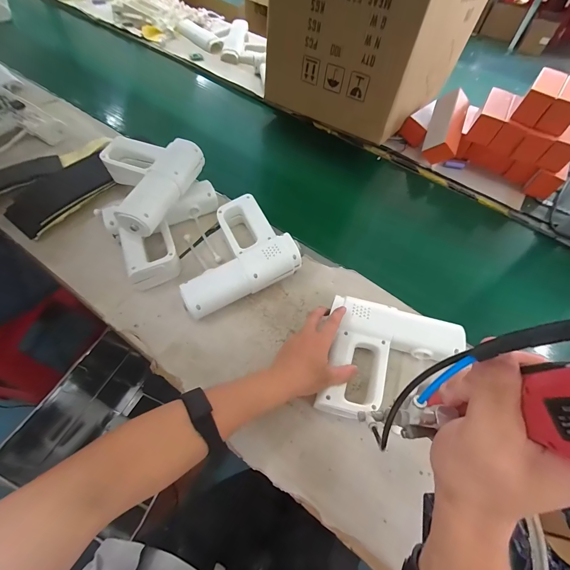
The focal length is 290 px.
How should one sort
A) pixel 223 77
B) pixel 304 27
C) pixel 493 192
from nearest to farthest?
pixel 304 27
pixel 493 192
pixel 223 77

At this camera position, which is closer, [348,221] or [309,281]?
[309,281]

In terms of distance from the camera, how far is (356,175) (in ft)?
2.706

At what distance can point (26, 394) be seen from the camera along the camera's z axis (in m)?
1.032

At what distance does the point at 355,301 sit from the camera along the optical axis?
1.573 feet

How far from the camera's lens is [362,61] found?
65.0 centimetres

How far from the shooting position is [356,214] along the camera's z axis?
0.862m

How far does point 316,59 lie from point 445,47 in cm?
34.2

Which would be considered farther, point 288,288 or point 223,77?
point 223,77

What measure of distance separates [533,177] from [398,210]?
1.061 feet

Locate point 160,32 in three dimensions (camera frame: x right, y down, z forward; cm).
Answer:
(-47.8, -97.5, 113.1)

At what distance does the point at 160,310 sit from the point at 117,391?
29.82 inches

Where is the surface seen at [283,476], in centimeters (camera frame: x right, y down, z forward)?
(-0.2, 26.1, 39.9)

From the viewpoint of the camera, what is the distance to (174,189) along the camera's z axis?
534mm

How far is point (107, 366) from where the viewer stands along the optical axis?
91.2 cm

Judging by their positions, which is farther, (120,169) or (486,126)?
(486,126)

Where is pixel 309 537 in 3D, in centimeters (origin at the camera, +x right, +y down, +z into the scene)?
(3.8, 39.9, 46.4)

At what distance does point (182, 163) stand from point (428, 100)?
76.8cm

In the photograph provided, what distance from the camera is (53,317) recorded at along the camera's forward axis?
49.13 inches

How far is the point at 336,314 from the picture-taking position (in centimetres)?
43.8

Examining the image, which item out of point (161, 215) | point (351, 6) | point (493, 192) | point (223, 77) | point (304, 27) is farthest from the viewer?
point (223, 77)

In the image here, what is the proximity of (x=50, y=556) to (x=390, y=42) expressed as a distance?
0.903 m

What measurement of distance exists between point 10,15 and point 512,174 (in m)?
2.214
